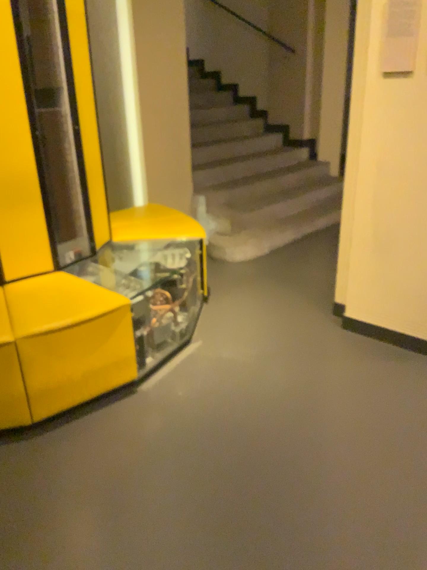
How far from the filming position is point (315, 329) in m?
2.88

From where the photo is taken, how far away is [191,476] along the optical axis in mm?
1833

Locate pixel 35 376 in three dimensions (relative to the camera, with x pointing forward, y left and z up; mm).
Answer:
(1992, 734, -404)

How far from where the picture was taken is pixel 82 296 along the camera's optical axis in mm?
2195

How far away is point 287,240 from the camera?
171 inches

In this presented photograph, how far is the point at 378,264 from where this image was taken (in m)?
2.61

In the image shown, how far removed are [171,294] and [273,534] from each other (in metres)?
1.48

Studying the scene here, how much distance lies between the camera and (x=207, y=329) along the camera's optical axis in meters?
2.92

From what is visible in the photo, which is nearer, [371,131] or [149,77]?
[371,131]

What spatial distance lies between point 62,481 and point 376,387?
1.47 m

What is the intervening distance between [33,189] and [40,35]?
706 mm

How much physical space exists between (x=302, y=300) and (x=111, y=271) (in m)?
1.35

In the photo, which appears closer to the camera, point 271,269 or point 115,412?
point 115,412

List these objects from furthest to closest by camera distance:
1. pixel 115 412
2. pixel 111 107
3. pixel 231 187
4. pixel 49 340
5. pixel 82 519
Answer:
1. pixel 231 187
2. pixel 111 107
3. pixel 115 412
4. pixel 49 340
5. pixel 82 519

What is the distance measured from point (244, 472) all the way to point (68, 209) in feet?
5.21

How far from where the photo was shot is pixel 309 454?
6.32ft

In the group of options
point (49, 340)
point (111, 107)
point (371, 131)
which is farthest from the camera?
point (111, 107)

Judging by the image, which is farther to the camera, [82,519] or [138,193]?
[138,193]

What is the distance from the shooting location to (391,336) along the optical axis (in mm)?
2658

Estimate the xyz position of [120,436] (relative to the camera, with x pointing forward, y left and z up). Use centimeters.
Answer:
(206, 40, -68)

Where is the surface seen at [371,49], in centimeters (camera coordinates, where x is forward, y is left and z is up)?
(228, -75, 109)

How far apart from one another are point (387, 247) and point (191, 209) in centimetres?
201

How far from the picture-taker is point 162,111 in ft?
12.7
